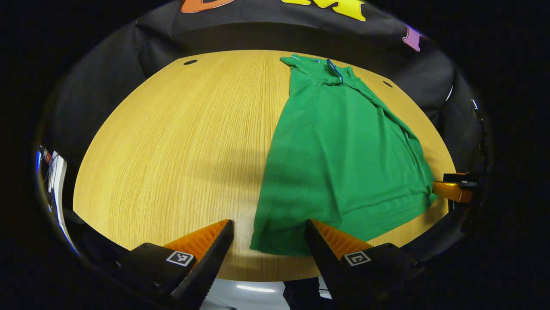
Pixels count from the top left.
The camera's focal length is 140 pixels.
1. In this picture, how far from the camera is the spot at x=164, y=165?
14.3 centimetres
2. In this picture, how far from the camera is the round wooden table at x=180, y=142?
16.2 centimetres
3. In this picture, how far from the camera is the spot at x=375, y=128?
19.3 centimetres
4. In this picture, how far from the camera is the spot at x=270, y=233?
11.8 centimetres
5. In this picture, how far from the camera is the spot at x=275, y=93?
22.5 centimetres
